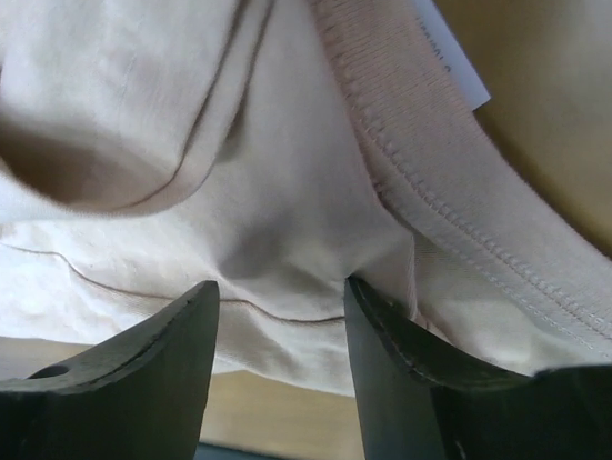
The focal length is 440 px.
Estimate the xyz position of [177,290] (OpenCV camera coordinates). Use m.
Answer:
(-0.050, 0.023, 0.169)

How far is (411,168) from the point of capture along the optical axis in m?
0.105

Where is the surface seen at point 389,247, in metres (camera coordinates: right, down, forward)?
(0.023, 0.005, 0.123)

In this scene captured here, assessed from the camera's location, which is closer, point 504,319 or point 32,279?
point 504,319

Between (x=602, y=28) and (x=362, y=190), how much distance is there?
57 millimetres

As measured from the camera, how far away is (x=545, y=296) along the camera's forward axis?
0.403 feet

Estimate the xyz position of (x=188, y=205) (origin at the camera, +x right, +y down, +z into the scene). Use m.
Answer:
(-0.035, -0.007, 0.130)

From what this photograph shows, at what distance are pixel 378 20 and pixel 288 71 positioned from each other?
0.071 ft

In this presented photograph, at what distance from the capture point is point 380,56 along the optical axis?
91 mm

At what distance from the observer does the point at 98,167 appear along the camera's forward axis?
5.04 inches

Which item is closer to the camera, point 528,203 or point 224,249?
point 528,203

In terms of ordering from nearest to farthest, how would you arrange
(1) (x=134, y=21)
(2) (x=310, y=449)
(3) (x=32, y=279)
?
(1) (x=134, y=21) → (3) (x=32, y=279) → (2) (x=310, y=449)

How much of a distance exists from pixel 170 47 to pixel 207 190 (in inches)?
1.59

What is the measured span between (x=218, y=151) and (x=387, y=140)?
0.140 ft

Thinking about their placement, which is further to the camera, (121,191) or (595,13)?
(121,191)

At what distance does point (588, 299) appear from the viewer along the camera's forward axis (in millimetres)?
122

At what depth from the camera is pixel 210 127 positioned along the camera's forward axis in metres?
0.109

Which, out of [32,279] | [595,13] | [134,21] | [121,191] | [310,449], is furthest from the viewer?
[310,449]

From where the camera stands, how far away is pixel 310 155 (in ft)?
0.353

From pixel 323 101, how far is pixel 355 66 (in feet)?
0.034

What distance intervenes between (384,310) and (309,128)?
0.158 feet

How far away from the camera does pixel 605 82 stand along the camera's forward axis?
0.267 ft

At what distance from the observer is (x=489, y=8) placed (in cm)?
7.9
